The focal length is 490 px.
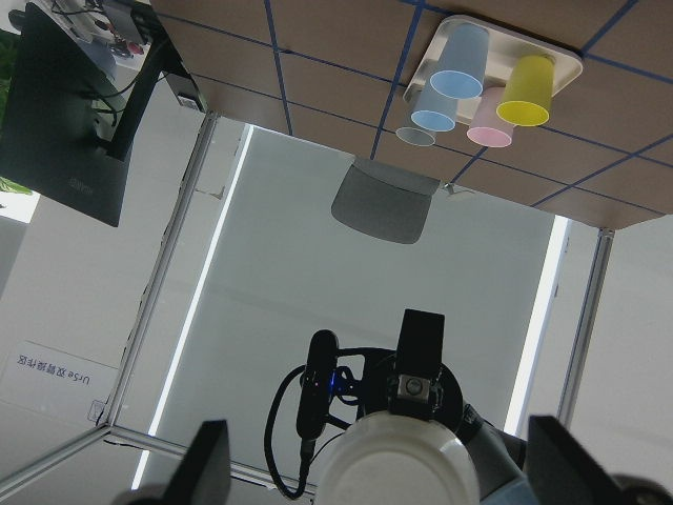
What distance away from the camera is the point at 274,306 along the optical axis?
2.50 metres

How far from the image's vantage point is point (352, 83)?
3.219 feet

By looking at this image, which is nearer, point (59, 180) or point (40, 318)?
point (59, 180)

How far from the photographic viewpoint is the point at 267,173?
2.56 metres

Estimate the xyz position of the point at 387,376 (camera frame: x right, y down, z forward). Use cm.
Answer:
(3.5, 8.8, 34.8)

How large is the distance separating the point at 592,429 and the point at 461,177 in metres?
1.81

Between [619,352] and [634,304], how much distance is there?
260 mm

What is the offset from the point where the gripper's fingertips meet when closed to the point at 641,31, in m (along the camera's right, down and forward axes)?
(0.374, -0.339, 0.457)

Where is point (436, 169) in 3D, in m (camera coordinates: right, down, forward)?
(0.266, -0.224, 1.326)

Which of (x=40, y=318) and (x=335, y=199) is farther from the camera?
(x=40, y=318)

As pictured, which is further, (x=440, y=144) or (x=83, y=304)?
(x=83, y=304)

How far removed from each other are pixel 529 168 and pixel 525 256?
1501 mm

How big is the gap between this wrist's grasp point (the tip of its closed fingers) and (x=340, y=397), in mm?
254

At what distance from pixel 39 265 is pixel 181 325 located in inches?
30.07

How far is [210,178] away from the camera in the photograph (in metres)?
2.55

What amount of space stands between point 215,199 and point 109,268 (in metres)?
0.62

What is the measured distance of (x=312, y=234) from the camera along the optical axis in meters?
2.54

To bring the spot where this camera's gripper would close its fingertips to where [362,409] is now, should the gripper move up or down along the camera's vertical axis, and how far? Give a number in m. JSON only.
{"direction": "down", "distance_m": 0.062}

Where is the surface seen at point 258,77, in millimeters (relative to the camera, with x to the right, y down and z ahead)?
(-178, -388, 1083)

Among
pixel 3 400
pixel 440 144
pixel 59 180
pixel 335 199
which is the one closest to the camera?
pixel 59 180

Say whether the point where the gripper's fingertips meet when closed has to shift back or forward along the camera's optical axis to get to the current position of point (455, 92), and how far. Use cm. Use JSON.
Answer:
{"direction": "forward", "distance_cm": 58.3}

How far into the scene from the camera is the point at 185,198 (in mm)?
1327

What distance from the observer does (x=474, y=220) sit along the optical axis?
2548mm

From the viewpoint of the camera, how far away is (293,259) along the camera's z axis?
2.52 metres

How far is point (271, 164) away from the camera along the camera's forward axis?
8.428 feet

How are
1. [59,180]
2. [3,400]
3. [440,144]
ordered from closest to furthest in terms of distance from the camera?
[59,180]
[440,144]
[3,400]

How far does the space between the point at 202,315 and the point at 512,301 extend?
158.7 centimetres
